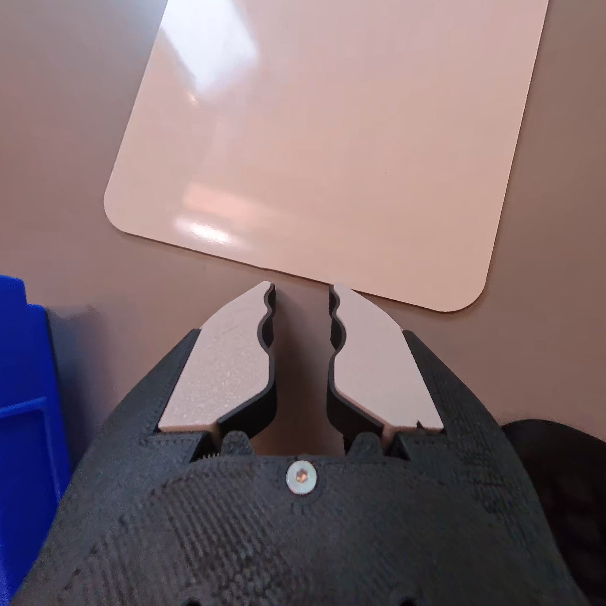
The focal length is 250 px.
**Question:** How far off is the spot at 585,390 from the spot at 592,209, in mm?
**Answer:** I get 99 mm.

**Question:** How far off is the spot at 335,145 from the spot at 529,71, in mm?
**Answer:** I get 121 mm.

**Question:** How far off is the spot at 116,358 from the spot at 66,475, in mm?
**Answer:** I get 62 mm.

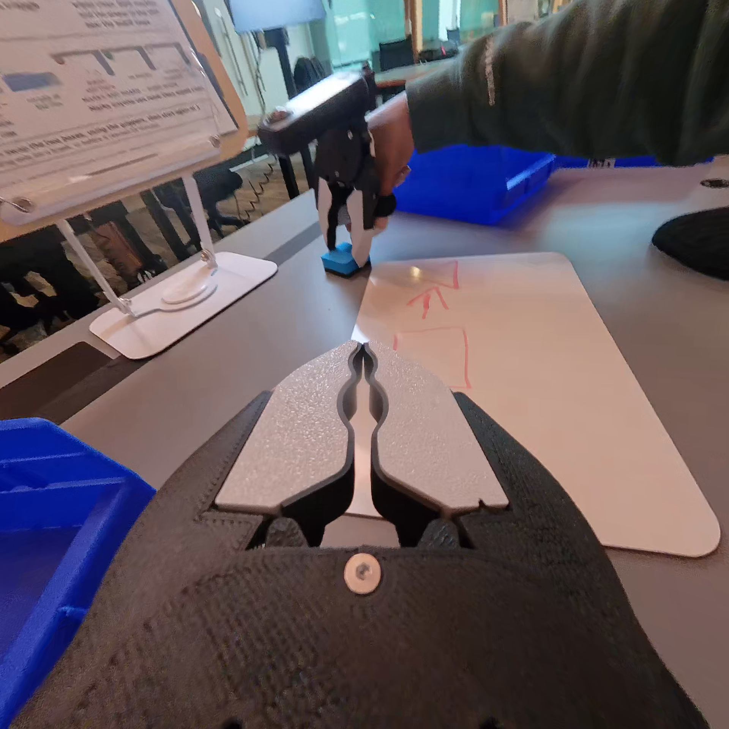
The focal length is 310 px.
**Question:** How far off is the spot at 138,443 from the spot at 311,63, in mm?
**Answer:** I get 4424 mm.

**Question:** How far off is the spot at 43,414 from the spot at 720,325, in mm?
**Answer:** I get 623 mm.

**Question:** How far off is the spot at 375,49 from the spot at 589,673, in mm?
**Answer:** I get 6672 mm.

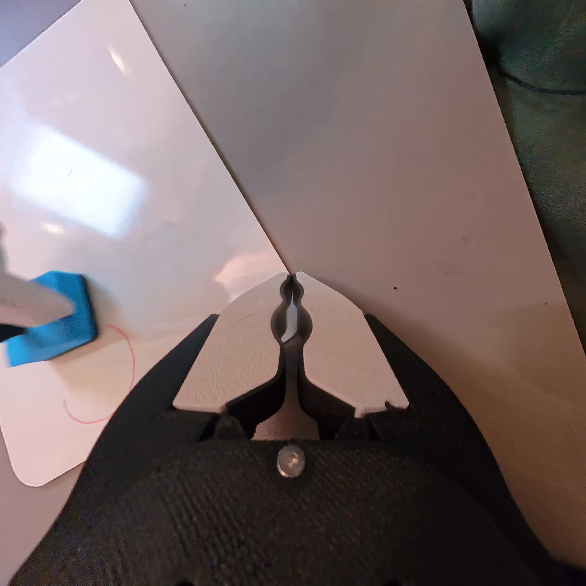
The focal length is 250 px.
**Question:** How far off is the spot at 107,192 from the spot at 247,316, in mm?
**Answer:** I get 167 mm.

**Question:** How far off is the spot at 374,213 from the spot at 233,211, in mm?
**Answer:** I get 89 mm.

**Question:** How far off is the spot at 414,213 from the spot at 445,387, in mm?
**Answer:** I get 105 mm.

